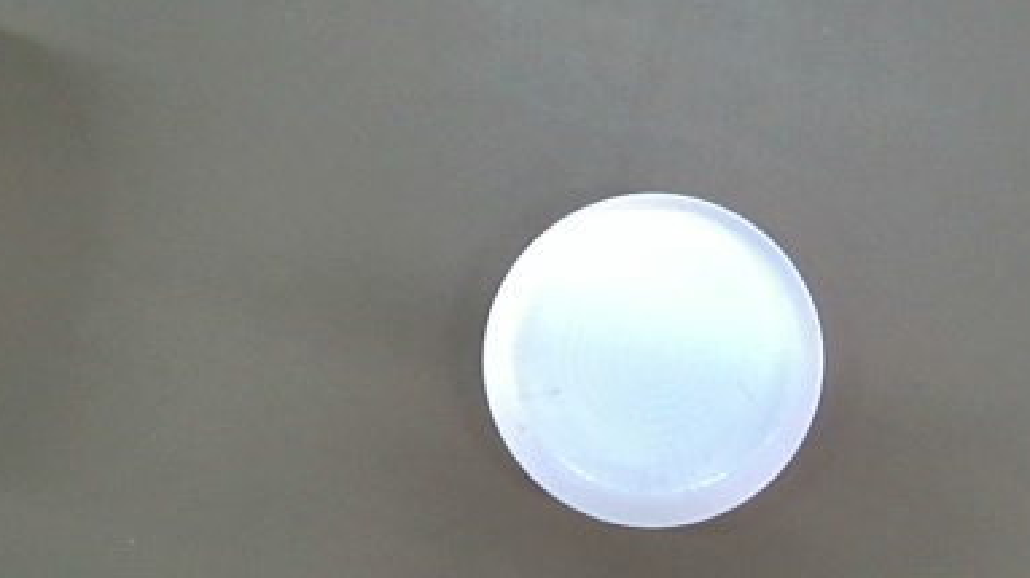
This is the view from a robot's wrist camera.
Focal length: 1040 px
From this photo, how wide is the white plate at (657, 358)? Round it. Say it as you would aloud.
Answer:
Seven inches
